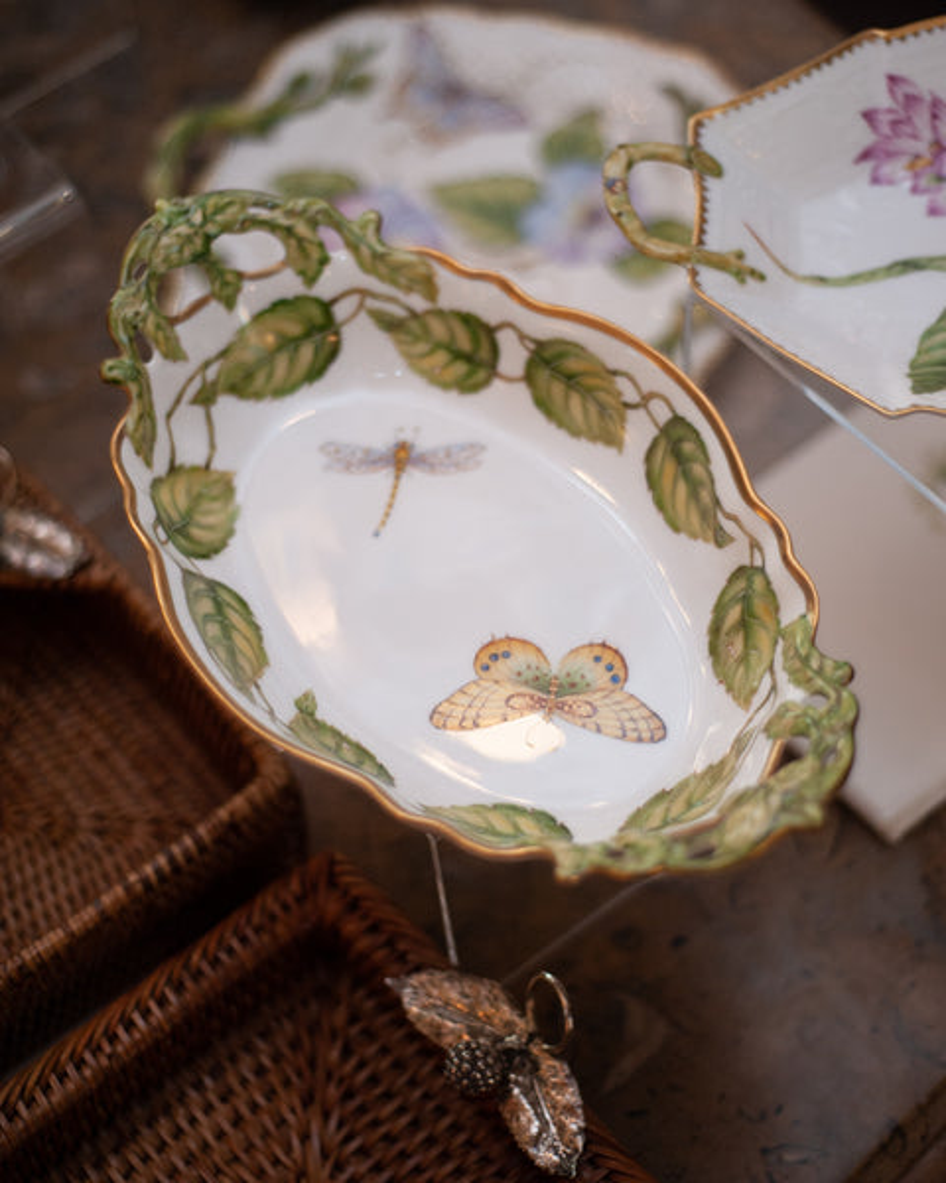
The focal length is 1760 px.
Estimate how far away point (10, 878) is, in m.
0.549
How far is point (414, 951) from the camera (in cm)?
50.1
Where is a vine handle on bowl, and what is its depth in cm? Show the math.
Position in the image: (635, 221)
Endpoints: (615, 148), (742, 282)
Apparent span = √((742 - 615)² + (282 - 148)²) = 185 px
Real span ≈ 5.3 cm
Depth = focal length · real span / apparent span = 1760 · 5.3 / 185 = 50.4 cm
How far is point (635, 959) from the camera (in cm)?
55.6
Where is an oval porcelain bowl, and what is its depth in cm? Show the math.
Position in the image: (464, 547)
Endpoints: (127, 275), (818, 819)
Apparent span = √((818 - 127)² + (819 - 275)²) = 879 px
Real span ≈ 25.0 cm
Depth = focal length · real span / apparent span = 1760 · 25.0 / 879 = 50.1 cm
